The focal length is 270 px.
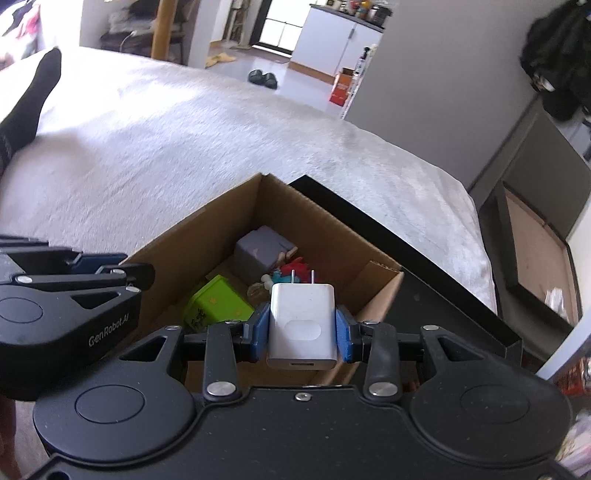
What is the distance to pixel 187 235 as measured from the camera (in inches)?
7.43

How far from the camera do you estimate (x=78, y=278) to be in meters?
0.09

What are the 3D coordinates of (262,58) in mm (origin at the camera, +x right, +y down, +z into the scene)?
(-409, -1906, 2337)

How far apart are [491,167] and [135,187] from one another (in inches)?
68.52

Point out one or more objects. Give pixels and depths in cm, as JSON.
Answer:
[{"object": "white charger", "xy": [301, 325], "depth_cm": 12.5}, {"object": "black tray", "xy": [423, 261], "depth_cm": 33.3}]

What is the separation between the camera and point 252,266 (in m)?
0.24

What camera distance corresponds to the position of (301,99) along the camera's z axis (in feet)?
6.03

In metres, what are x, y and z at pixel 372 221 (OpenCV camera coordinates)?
(0.091, -0.029, 0.347)

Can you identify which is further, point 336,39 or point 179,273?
point 336,39

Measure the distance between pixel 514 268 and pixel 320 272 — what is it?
45.6 centimetres

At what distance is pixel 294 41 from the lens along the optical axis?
96.30 inches

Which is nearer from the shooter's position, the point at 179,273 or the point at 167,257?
the point at 167,257

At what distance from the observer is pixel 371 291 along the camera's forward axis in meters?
0.23

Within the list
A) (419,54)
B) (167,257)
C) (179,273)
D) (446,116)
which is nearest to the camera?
(167,257)

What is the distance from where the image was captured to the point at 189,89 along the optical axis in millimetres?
540

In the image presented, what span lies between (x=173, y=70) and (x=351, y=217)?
0.67m

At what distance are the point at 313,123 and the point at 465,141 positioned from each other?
1.22 m

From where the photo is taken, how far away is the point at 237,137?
1.495 feet
